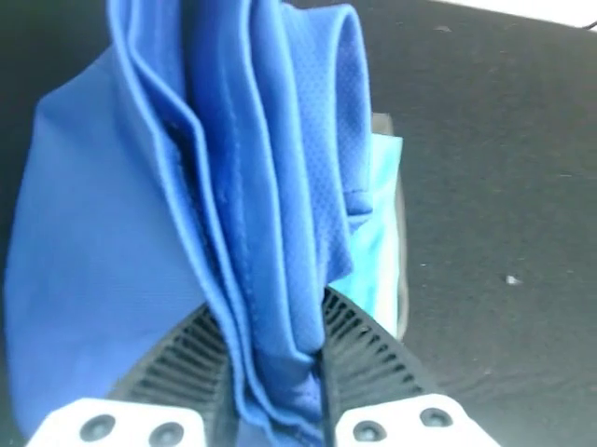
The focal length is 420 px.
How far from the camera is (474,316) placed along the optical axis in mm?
301

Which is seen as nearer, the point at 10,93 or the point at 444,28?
the point at 10,93

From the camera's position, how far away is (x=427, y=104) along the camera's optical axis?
1.065ft

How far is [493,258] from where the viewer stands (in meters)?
0.32

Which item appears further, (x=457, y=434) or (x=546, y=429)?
(x=546, y=429)

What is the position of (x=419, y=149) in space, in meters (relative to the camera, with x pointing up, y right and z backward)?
(0.056, 0.083, -0.315)

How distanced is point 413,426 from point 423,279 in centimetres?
23.1

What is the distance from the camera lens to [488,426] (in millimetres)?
287

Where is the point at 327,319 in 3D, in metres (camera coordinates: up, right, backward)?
(-0.024, 0.005, -0.107)

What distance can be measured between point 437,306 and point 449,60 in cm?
19.6

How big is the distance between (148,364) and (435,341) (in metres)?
0.24

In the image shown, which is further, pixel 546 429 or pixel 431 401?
pixel 546 429

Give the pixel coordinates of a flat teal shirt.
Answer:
(381,224)

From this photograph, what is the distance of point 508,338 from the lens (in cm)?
30.5

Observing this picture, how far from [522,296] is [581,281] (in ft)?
0.19

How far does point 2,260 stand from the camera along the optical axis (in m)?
0.23

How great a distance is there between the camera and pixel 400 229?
29.8 cm

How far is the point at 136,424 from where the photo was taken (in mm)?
73

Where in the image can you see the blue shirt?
(140,214)
